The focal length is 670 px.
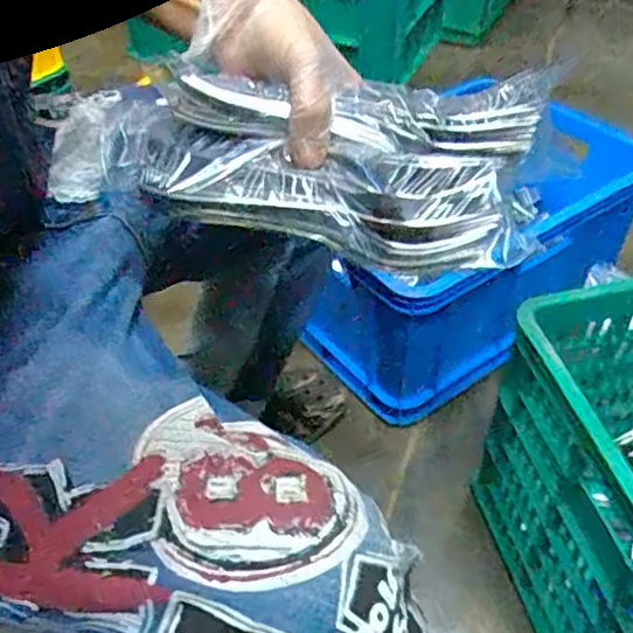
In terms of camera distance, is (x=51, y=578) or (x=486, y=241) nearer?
(x=51, y=578)

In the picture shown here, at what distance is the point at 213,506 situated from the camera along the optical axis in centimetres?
28.6

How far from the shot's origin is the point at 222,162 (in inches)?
15.39

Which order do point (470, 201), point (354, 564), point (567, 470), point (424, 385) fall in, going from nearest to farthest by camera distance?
point (354, 564) < point (470, 201) < point (567, 470) < point (424, 385)

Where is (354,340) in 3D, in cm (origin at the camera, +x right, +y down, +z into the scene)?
(5.2, 3.3, 91.7)

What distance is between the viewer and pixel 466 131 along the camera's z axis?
0.37 m

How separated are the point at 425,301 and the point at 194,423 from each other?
465 millimetres

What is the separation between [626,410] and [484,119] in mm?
599

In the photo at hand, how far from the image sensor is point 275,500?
28.7 cm

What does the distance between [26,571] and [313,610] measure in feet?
0.42

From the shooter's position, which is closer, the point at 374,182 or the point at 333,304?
the point at 374,182

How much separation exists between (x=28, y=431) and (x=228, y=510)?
115 millimetres

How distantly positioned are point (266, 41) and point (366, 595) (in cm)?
31.4

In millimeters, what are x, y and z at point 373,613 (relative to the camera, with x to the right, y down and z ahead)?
(23, 123, 277)

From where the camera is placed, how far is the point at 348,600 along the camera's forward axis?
0.27 meters

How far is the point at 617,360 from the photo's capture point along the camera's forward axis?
30.15 inches

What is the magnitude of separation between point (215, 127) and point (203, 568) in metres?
0.25

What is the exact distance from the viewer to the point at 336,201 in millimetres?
372

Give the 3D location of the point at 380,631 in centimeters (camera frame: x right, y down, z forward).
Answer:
(2.6, 13.1, 27.7)

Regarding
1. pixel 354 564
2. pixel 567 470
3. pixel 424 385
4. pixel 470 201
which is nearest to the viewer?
pixel 354 564

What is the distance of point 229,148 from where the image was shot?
395 millimetres

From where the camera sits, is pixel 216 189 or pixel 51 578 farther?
pixel 216 189

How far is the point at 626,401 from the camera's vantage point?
2.709 feet
